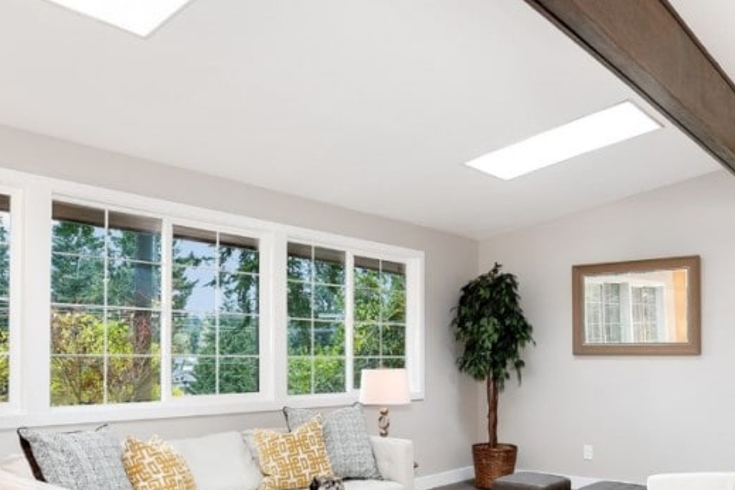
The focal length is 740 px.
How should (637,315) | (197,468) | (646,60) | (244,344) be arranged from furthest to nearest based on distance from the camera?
(637,315) > (244,344) > (197,468) > (646,60)

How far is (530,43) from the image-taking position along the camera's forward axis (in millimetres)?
3552

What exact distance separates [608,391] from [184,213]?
3780 mm

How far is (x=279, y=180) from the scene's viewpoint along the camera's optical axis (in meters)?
5.12

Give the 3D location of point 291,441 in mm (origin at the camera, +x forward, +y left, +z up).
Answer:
(4394, 454, -1181)

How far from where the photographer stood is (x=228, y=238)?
16.7ft

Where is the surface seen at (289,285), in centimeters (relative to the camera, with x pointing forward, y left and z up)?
(545, 56, -31)

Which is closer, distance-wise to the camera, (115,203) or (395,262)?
(115,203)

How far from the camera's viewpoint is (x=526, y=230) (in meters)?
6.87

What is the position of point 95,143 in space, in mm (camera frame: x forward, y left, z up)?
(4319, 1500, 547)

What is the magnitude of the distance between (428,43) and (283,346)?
2.55 meters

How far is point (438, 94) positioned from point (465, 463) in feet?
12.9

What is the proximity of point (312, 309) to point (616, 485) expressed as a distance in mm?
2524

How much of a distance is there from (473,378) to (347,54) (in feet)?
13.4

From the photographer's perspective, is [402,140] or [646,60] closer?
[646,60]

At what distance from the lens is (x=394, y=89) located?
3.95m

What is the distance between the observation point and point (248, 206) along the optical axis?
5122 mm

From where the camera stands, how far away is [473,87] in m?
3.98

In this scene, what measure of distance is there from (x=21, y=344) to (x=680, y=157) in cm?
455

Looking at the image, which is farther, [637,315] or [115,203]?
[637,315]

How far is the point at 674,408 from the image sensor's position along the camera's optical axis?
18.9ft

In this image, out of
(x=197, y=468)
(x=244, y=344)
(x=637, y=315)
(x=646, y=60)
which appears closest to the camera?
(x=646, y=60)

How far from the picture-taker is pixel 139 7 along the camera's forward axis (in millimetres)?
3234
